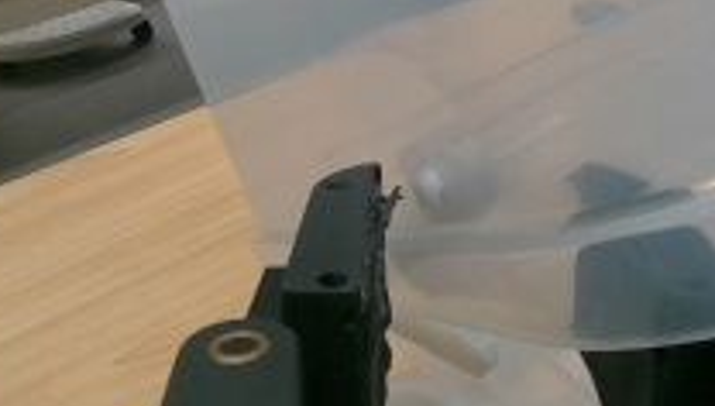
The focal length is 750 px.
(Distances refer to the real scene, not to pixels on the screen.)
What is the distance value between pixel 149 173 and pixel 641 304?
41.1 cm

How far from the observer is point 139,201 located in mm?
436

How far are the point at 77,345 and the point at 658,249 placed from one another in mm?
331

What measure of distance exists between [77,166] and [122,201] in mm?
54

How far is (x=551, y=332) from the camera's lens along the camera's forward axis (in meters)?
0.087

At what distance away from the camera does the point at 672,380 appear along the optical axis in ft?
0.257

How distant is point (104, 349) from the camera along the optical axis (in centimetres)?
35.2

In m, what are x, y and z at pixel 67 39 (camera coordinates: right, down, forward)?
(-0.684, -0.388, 1.798)

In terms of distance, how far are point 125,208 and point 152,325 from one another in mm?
96

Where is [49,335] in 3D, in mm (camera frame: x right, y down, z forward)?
(-145, 62, 363)

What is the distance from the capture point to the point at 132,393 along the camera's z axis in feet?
1.084

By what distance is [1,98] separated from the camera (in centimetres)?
180.4

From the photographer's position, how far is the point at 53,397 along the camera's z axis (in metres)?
0.335

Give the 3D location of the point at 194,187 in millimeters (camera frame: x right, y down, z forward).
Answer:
(-94, -9, 439)

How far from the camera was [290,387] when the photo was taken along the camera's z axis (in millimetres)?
67

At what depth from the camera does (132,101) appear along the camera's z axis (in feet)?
5.605
